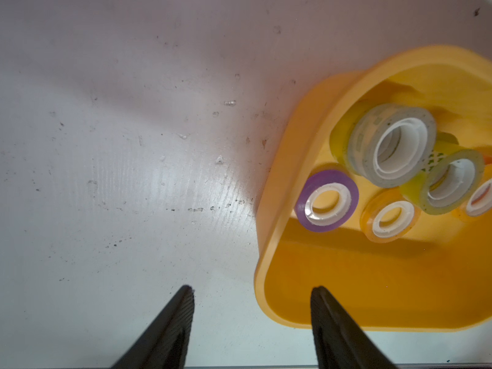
Give me the fingertip distance to the tall yellow-green roll @ (442, 186).
about 16.5 cm

With 10 cm more along my pointing direction, would I still be short of the purple roll @ (331, 180)? Write 1 for yes and 0 for no.
0

how do i move the hand so it points straight at the purple roll @ (331, 180), left/right and up/down
6.3 cm right, 1.7 cm up

How far from the tips of my gripper is the yellow-orange roll @ (380, 231)?
about 16.2 cm

